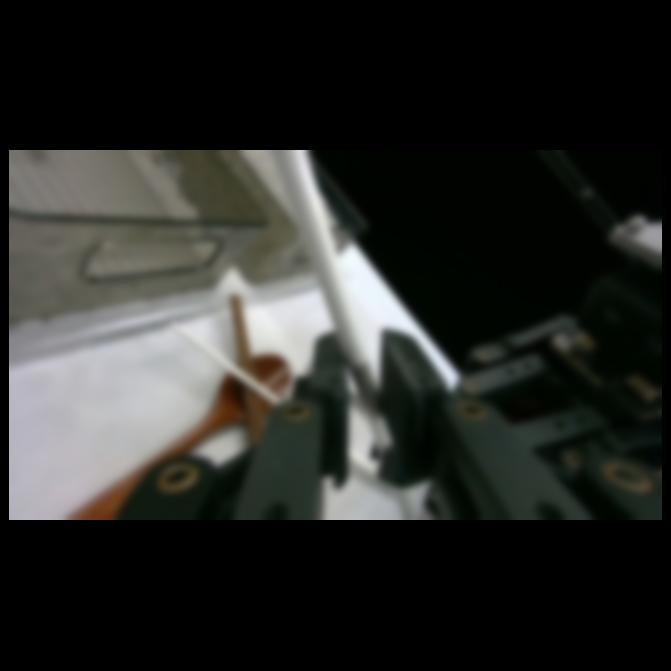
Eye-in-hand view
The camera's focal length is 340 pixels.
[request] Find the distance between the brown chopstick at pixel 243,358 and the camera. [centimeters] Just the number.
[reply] 23.7
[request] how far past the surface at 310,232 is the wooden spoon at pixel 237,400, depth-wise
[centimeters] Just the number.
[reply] 14.3
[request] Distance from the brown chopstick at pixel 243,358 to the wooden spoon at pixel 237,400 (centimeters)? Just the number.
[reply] 3.2
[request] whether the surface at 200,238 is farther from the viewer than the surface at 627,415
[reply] Yes
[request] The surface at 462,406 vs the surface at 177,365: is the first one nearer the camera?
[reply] Yes
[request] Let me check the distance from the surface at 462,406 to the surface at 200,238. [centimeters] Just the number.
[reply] 18.5
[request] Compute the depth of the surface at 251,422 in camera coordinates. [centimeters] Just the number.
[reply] 21.5
